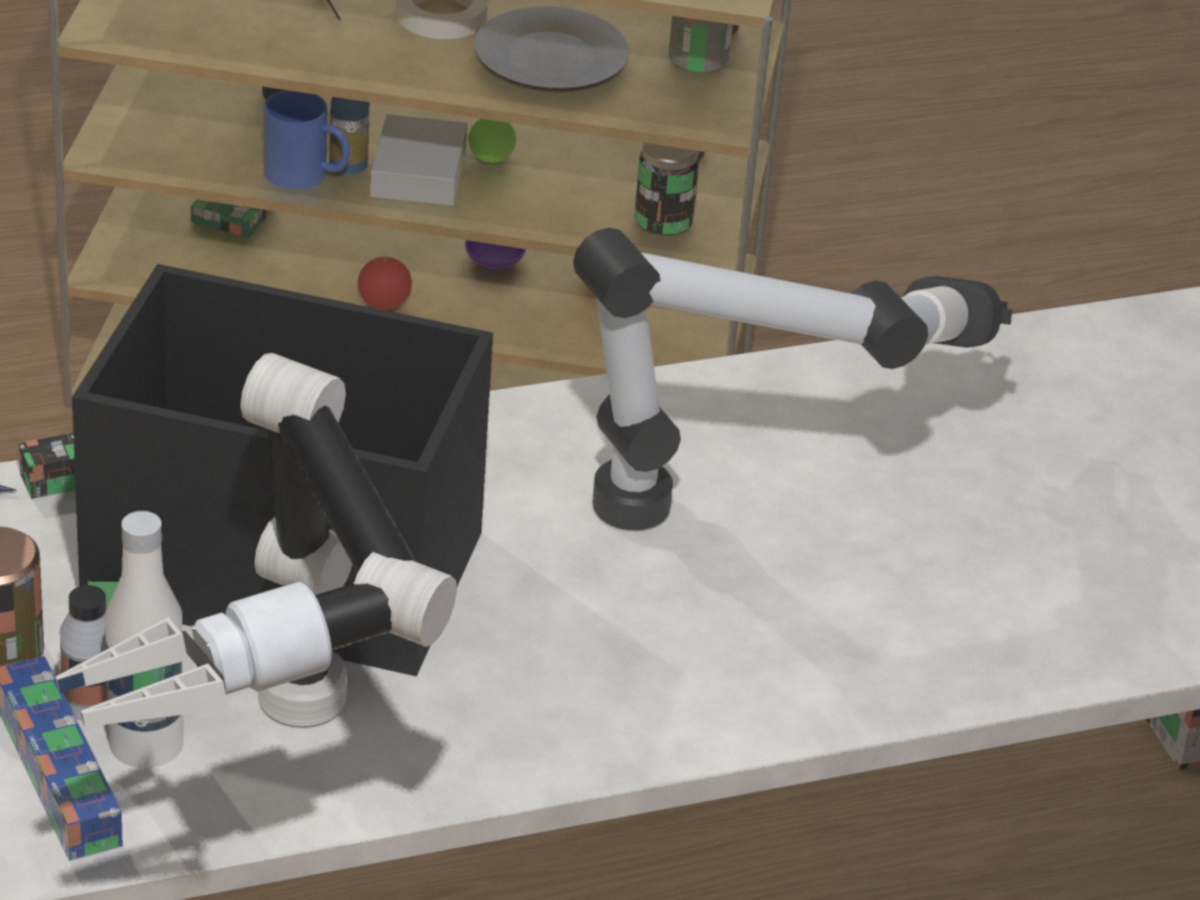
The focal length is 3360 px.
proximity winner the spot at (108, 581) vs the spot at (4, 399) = The spot at (108, 581).
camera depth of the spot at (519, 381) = 4.49 m.
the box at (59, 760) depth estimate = 2.65 m.
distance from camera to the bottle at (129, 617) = 2.62 m.
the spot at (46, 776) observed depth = 2.64 m.
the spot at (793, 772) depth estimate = 2.78 m.
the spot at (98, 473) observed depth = 2.77 m.
